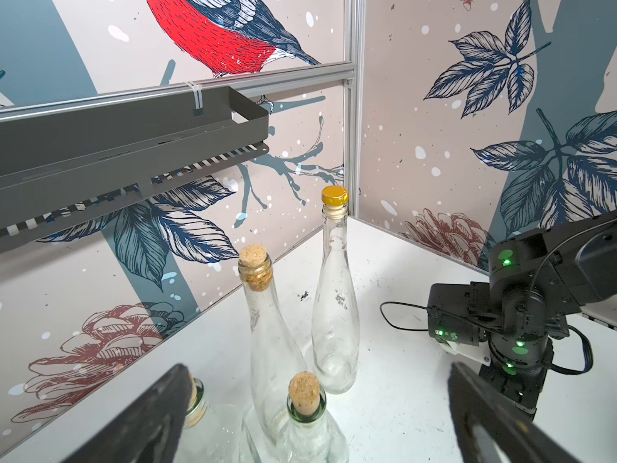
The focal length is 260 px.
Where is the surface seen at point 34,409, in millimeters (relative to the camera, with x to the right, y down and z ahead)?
(-455, 277, 452)

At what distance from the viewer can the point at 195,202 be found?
0.546 meters

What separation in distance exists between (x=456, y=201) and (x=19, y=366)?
35.60 inches

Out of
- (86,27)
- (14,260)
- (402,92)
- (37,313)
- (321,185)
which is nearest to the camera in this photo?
(86,27)

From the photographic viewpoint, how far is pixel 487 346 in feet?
1.132

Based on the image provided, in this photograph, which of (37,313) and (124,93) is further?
(37,313)

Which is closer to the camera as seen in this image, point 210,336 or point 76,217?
point 76,217

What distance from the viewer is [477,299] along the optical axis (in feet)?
1.028

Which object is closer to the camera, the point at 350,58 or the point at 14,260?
the point at 14,260

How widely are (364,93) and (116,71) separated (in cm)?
56.9

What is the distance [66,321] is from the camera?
44.8 centimetres

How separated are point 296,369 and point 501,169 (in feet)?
1.895

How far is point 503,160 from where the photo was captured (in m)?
0.541

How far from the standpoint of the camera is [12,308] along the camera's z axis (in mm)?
394

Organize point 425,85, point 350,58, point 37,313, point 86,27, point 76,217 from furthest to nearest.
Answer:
point 350,58, point 425,85, point 37,313, point 86,27, point 76,217

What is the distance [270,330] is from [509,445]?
21.3cm

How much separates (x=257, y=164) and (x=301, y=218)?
0.231m

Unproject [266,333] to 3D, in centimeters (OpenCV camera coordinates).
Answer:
(-4.0, 9.2, 25.5)

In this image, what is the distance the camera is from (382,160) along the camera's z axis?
769 millimetres

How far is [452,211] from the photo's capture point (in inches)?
26.71

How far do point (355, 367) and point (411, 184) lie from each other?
19.59 inches

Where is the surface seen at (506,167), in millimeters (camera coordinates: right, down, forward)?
(428, -129, 543)

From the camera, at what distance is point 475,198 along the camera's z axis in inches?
24.47
